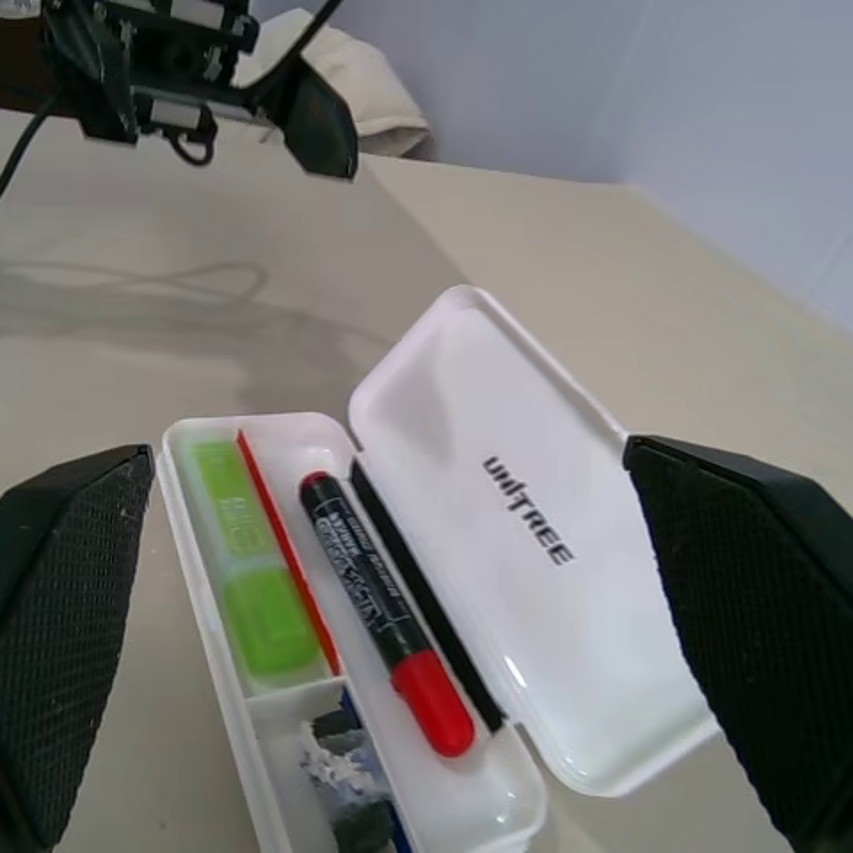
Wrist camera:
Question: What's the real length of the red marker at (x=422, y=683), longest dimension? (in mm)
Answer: Maybe 126 mm.

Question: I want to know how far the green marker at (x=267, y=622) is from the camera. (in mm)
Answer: The camera is 245 mm from the green marker at (x=267, y=622).

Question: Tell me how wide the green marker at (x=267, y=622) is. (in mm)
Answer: I'd estimate 26 mm.

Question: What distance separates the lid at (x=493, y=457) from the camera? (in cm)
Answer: That's 27.6 cm.

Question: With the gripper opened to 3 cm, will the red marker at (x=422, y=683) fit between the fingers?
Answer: Yes

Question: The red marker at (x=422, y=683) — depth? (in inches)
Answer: It's 9.3 in away.

